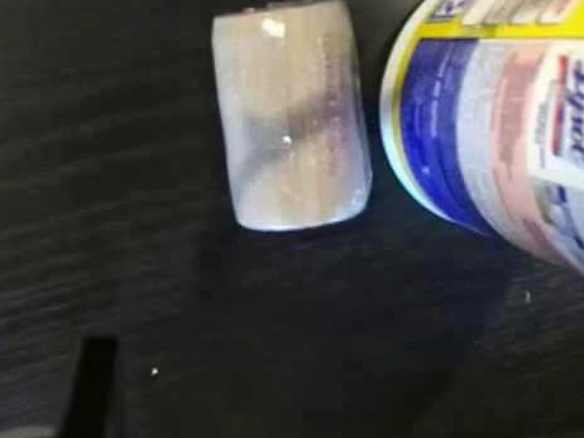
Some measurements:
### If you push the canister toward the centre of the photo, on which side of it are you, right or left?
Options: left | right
right

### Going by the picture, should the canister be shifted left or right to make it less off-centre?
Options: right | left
left

